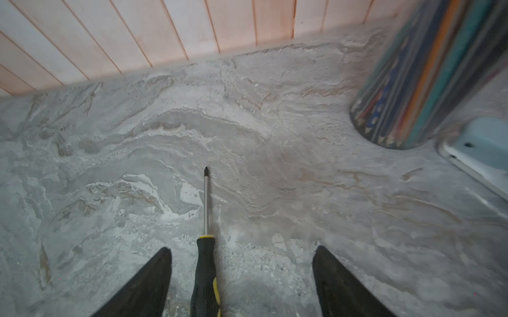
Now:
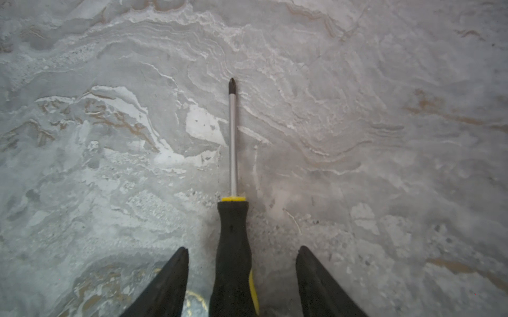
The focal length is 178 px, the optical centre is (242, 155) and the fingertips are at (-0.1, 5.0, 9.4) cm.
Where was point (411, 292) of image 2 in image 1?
[305, 283]
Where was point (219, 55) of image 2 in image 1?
[199, 153]
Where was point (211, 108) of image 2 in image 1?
[194, 184]
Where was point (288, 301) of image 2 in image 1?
[239, 299]
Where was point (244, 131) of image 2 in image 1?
[213, 197]
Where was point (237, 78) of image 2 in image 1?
[209, 166]
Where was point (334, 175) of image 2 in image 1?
[262, 218]
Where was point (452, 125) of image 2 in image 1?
[318, 185]
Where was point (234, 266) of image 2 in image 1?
[204, 273]
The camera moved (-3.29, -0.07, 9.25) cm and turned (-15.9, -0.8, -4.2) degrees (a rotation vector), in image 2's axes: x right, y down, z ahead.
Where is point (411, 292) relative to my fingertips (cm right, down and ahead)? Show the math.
In image 1: (305, 283)
Lens distortion: small
Without the rotation = (305, 283) rotated by (15.9, 0.8, 4.2) degrees = (292, 223)
Shift in x = 292 − 411 = -119 px
Pixels from centre = 292 − 242 = 50 px
Depth = (focal length × move right − pixels from centre × move ahead) ÷ shift = (178 × (-3.29) − 50 × 9.25) ÷ (-119) = (-585.62 − 462.5) ÷ (-119) = -1048.12 ÷ (-119) = 8.8 cm
Right of the camera ≈ 8.4 cm
Down from the camera ≈ 6.4 cm
Offset = (right, down, depth) − fingertips = (8.4, 6.4, 8.8) − (-0.1, 5.0, 9.4) = (8.5, 1.4, -0.6) cm
Between the fingers? no
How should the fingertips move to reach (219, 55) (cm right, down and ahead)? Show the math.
In image 1: (199, 153)
Lens distortion: small, but non-square pixels can throw off triangulation
Depth ≈ 13.1 cm
Right of the camera ≈ -1.6 cm
Down from the camera ≈ -6.9 cm
Offset = (right, down, depth) − fingertips = (-1.6, -6.9, 13.1) − (-0.1, 5.0, 9.4) = (-1.5, -11.9, 3.7) cm
Between the fingers? no
